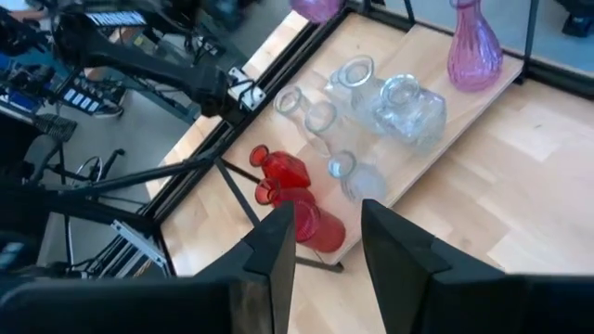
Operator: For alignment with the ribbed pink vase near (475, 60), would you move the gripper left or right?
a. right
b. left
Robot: a
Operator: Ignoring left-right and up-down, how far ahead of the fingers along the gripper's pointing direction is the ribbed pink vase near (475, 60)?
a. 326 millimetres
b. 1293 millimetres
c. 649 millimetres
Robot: a
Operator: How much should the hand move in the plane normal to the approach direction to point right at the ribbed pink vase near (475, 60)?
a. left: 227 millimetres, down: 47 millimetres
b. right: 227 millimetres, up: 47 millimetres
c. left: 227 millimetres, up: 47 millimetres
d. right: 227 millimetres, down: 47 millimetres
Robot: b
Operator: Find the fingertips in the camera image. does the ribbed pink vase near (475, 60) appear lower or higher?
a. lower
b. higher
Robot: b
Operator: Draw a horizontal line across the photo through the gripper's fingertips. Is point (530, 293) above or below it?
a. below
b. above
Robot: a
